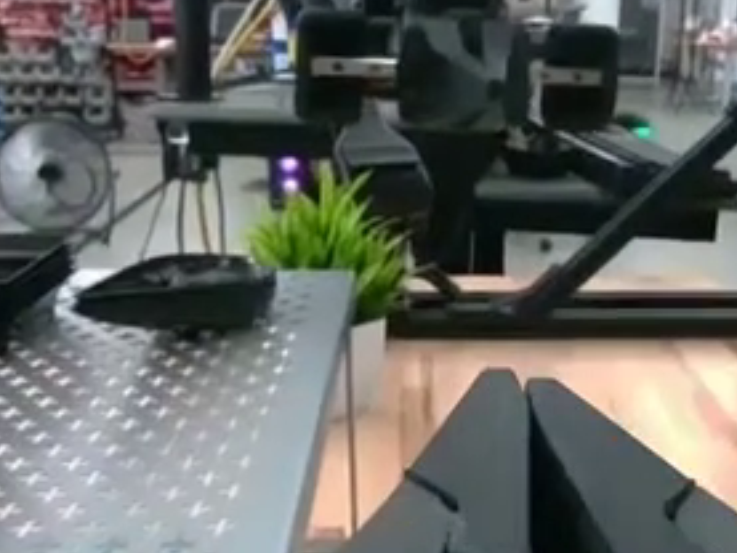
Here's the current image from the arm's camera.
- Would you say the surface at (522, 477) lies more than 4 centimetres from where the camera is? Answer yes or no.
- yes
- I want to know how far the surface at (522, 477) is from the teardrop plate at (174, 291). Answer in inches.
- roughly 10.9 inches
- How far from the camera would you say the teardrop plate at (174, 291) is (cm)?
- roughly 34.0 centimetres
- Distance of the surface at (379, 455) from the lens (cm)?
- roughly 55.3 centimetres
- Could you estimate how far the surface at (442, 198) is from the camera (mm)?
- roughly 1089 millimetres
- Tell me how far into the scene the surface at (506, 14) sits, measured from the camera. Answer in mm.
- roughly 498 millimetres
